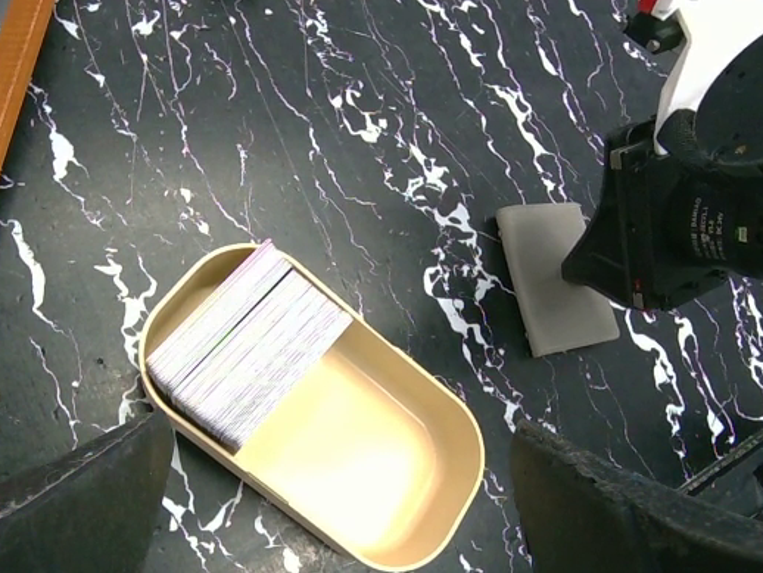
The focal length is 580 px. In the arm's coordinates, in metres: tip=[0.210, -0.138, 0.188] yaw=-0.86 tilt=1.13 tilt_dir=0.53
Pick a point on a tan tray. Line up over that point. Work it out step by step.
Tan tray: pixel (370, 454)
Spot straight below the gripper: (237, 456)
Gap right in the image ≈ 0.084 m
Gap up in the image ≈ 0.006 m
Image right, in the arm's axes = (cos(yaw), sin(yaw)) = (cos(-0.86), sin(-0.86)) = (0.652, -0.758)
Image up, in the arm's axes = (-sin(yaw), cos(yaw)) = (0.758, 0.652)
Move = gap right × image right + gap up × image up = 0.084 × (0.652, -0.758) + 0.006 × (0.758, 0.652) = (0.059, -0.060) m
Goal = tip + move = (0.210, -0.138) + (0.059, -0.060) = (0.269, -0.198) m
Distance to move = √(0.059² + (-0.060)²) = 0.084 m
Lined up before the move (within 0.02 m)? 0.084 ≥ 0.02, so no
